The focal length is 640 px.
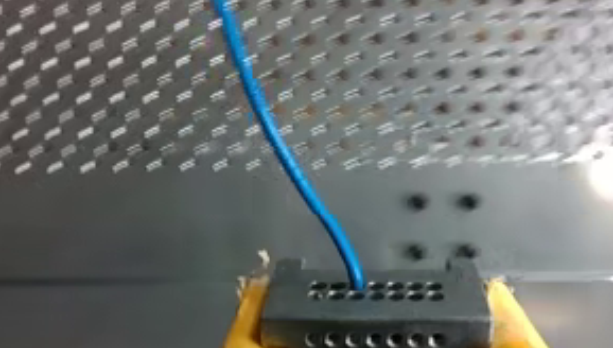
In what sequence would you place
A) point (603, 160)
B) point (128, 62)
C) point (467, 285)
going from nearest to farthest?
point (467, 285)
point (603, 160)
point (128, 62)

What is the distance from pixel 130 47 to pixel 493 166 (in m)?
0.224

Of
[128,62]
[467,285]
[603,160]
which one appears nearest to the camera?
[467,285]

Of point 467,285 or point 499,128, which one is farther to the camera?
point 499,128

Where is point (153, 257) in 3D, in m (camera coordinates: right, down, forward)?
(-0.093, 0.052, 0.399)

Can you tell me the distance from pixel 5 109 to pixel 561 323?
0.357m

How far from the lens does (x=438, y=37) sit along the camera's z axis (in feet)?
1.210

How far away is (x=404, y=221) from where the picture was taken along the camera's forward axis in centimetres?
37.8

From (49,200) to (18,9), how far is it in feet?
0.369

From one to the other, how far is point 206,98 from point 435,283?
0.922ft

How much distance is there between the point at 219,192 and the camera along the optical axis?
0.391 metres

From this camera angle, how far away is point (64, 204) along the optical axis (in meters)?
0.404

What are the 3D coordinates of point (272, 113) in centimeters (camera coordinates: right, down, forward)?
(-2.0, -3.6, 38.4)

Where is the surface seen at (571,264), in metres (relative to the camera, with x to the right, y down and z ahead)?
(0.158, 0.054, 0.367)

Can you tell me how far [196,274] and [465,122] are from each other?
187 mm

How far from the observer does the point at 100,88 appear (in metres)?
0.395

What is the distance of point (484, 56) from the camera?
0.365 m

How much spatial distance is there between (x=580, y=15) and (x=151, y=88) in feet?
0.823

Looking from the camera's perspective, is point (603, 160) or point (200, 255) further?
point (200, 255)

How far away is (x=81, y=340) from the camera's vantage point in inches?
16.09

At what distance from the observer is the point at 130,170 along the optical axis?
39.7 centimetres

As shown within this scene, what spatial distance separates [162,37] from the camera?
0.388m

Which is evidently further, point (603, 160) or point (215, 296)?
point (215, 296)
